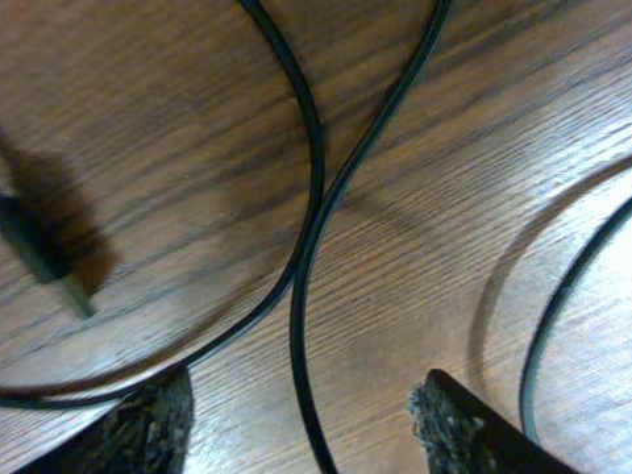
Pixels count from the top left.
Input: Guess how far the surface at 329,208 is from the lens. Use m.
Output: 0.111 m
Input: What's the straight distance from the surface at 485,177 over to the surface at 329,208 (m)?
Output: 0.041 m
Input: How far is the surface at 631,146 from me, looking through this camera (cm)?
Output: 11.1 cm
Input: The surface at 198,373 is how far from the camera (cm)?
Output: 12.6 cm
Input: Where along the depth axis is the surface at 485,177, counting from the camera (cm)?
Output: 11.1 cm
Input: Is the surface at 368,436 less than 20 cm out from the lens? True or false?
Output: True
